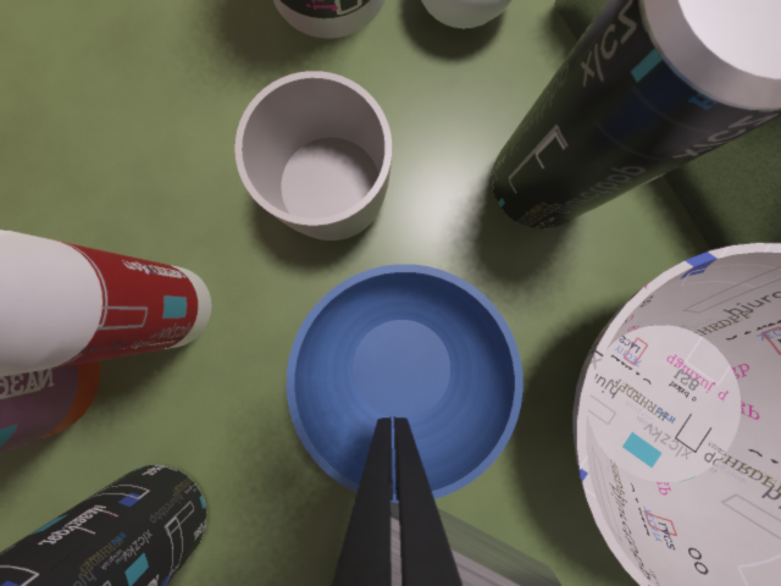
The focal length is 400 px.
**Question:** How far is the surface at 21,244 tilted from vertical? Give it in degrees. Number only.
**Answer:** 18

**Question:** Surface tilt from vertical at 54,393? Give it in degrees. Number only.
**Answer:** 0

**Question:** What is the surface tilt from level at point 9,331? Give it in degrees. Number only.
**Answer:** 72

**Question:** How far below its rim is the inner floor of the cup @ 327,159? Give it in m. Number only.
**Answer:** 0.05

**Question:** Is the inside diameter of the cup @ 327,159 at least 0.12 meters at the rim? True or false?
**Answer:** false

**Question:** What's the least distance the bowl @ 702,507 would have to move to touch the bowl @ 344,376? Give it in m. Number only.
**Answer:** 0.02

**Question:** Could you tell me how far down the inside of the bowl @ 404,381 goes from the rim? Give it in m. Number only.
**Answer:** 0.04

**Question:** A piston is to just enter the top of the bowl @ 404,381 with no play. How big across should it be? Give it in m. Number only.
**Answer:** 0.09

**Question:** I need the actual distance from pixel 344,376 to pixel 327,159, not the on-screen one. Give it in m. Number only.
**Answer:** 0.12

